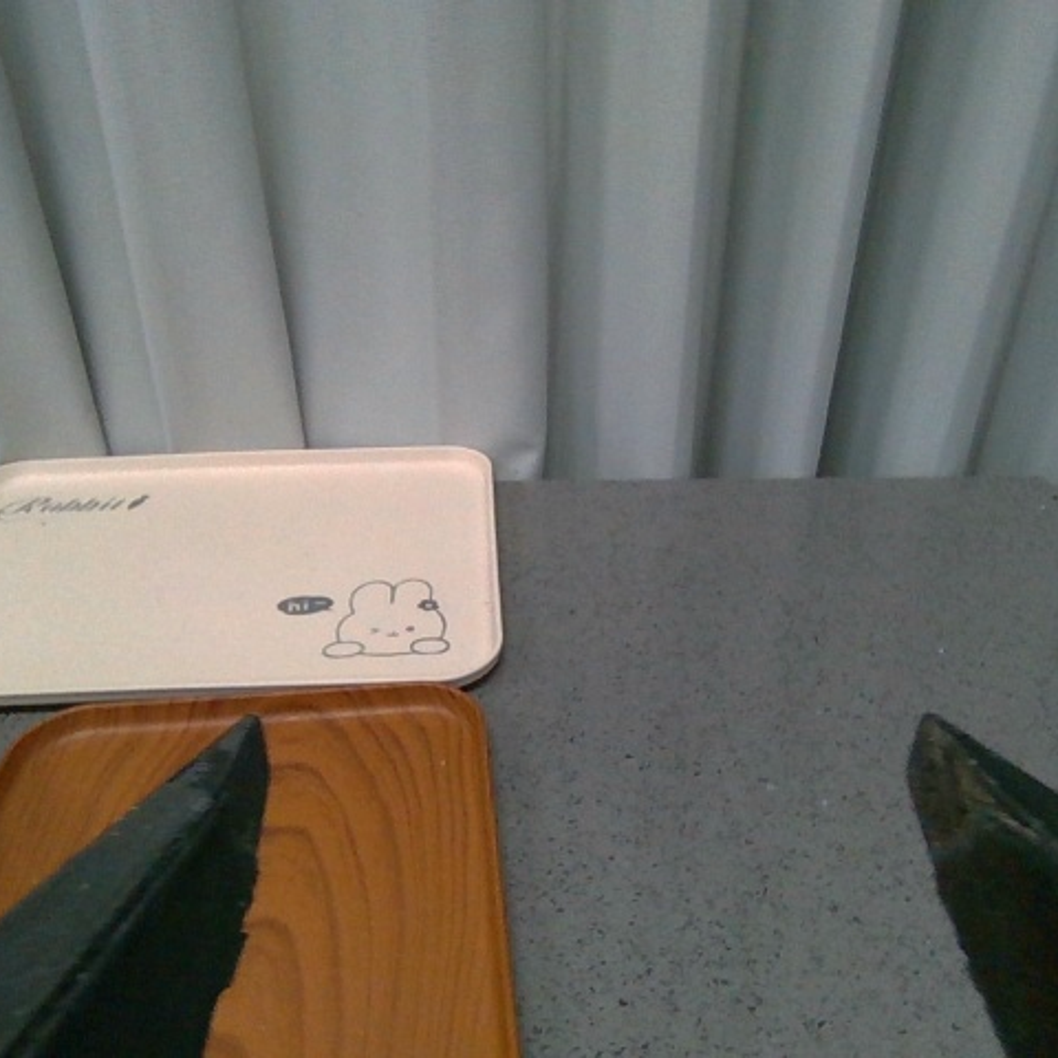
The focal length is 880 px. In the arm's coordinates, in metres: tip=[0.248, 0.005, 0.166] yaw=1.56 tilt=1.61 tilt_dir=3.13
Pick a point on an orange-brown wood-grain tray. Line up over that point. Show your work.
Orange-brown wood-grain tray: at (378, 931)
Spot straight below the gripper: below the image
Gap right in the image ≈ -0.061 m
Gap up in the image ≈ 0.143 m
Image right, in the arm's axes = (cos(yaw), sin(yaw)) = (cos(1.56), sin(1.56)) = (0.011, 1.000)
Image up, in the arm's axes = (-sin(yaw), cos(yaw)) = (-1.000, 0.011)
Move = gap right · image right + gap up · image up = -0.061 · (0.011, 1.000) + 0.143 · (-1.000, 0.011) = (-0.144, -0.059) m
Goal = tip + move = (0.248, 0.005) + (-0.144, -0.059) = (0.104, -0.054) m
Distance to move = √((-0.144)² + (-0.059)²) = 0.156 m
Lined up to begin with (within 0.02 m)? 0.156 ≥ 0.02, so no
